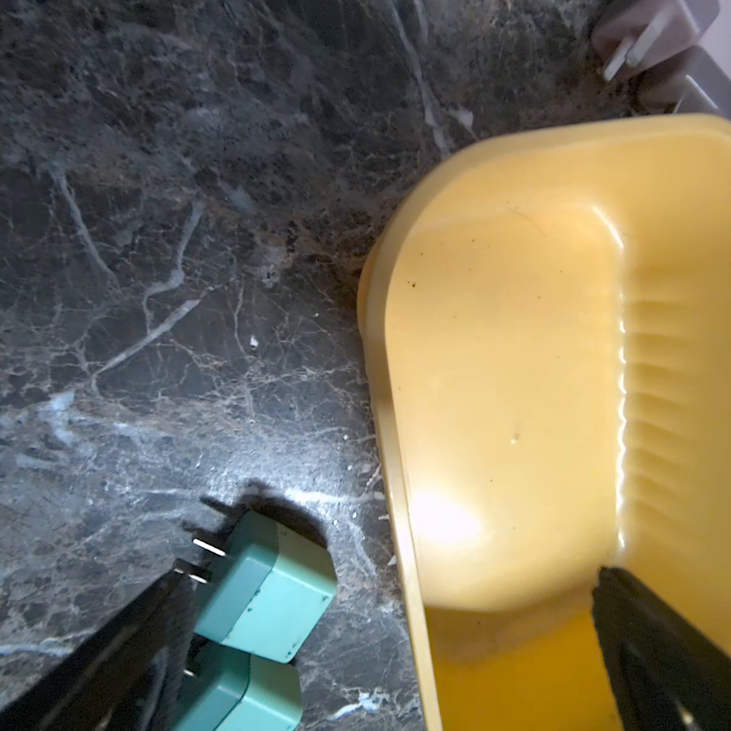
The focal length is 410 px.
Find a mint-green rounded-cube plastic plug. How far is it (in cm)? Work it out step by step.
Position in the image: (270, 592)
Edge pixels: (217, 564), (315, 624)
Apparent size = sqrt((315 - 217)**2 + (624 - 564)**2) = 115 px
Physical size ~ 4.7 cm
Distance = focal length * physical size / apparent size = 410 * 4.7 / 115 = 16.8 cm
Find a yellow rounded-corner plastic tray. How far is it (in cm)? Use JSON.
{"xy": [570, 298], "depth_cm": 20.2}
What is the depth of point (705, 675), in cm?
6.4
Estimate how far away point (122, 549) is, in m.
0.17
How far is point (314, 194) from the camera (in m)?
0.16
